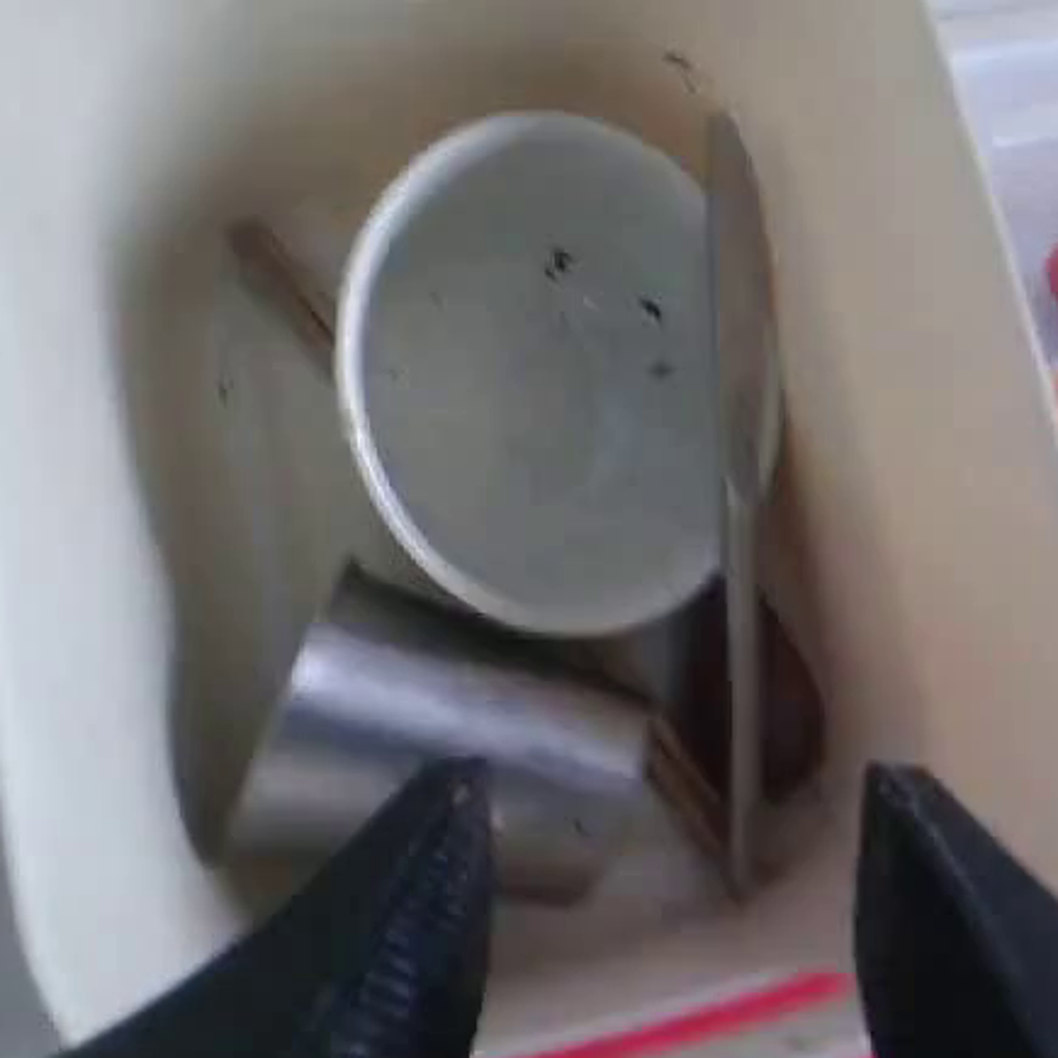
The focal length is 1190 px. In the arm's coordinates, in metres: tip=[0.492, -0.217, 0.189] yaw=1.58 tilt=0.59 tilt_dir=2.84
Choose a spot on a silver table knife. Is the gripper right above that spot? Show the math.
Silver table knife: at (738, 232)
Spot straight below the gripper: (546, 803)
Gap right in the image ≈ 0.047 m
Gap up in the image ≈ 0.146 m
Image right, in the arm's axes = (cos(yaw), sin(yaw)) = (cos(1.58), sin(1.58)) = (-0.009, 1.000)
Image up, in the arm's axes = (-sin(yaw), cos(yaw)) = (-1.000, -0.009)
Move = gap right × image right + gap up × image up = 0.047 × (-0.009, 1.000) + 0.146 × (-1.000, -0.009) = (-0.146, 0.046) m
Goal = tip + move = (0.492, -0.217) + (-0.146, 0.046) = (0.346, -0.171) m
Distance to move = √((-0.146)² + 0.046²) = 0.153 m
Lined up (within 0.02 m)? 0.153 ≥ 0.02, so no
